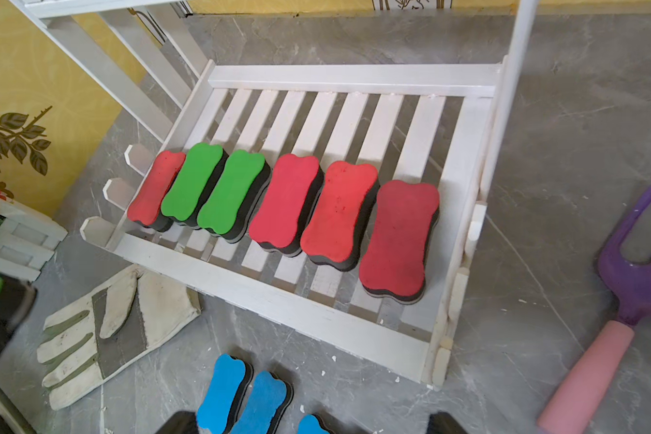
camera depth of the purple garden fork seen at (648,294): 10.4 inches
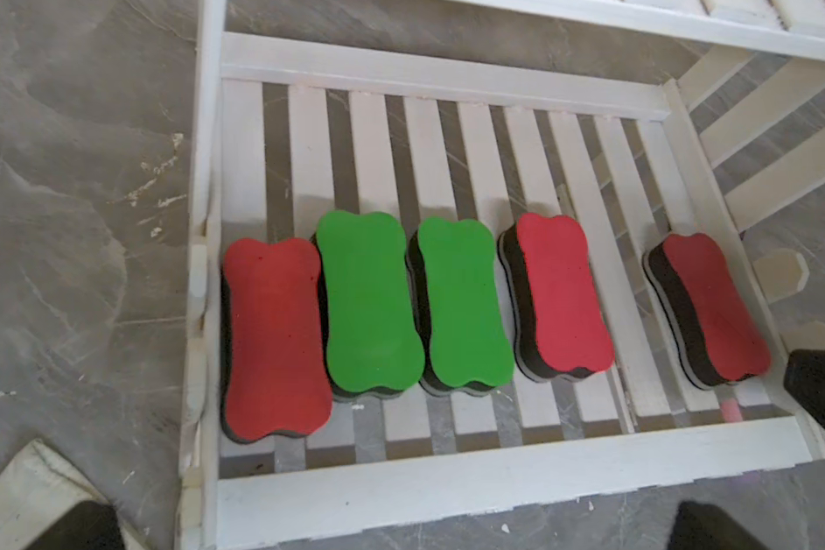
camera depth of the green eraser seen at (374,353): 8.8 inches
